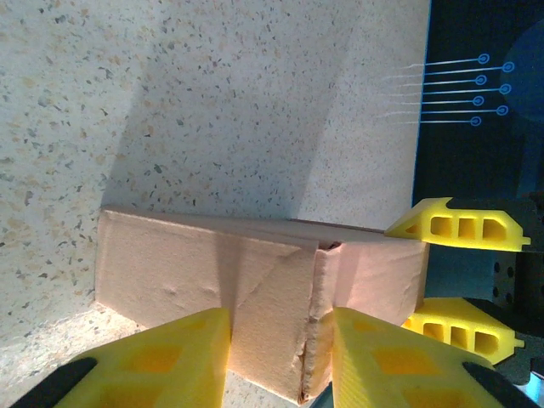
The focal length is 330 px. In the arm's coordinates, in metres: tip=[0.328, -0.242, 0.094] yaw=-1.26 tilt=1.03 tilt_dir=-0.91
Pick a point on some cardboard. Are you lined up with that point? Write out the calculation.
Cardboard: at (168, 267)
Going straight down, the gripper lands at: (203, 298)
Error right in the picture ≈ -0.003 m
Error up in the picture ≈ 0.009 m
Picture right, in the arm's axes = (cos(yaw), sin(yaw)) = (cos(-1.26), sin(-1.26)) = (0.306, -0.952)
Picture up, in the arm's axes = (-sin(yaw), cos(yaw)) = (0.952, 0.306)
Move = error right × picture right + error up × picture up = -0.003 × (0.306, -0.952) + 0.009 × (0.952, 0.306) = (0.008, 0.006) m
New position = tip + move = (0.328, -0.242) + (0.008, 0.006) = (0.336, -0.236) m
Length of the move = √(0.008² + 0.006²) = 0.010 m
Lined up (within 0.02 m)? 0.010 < 0.02, so yes
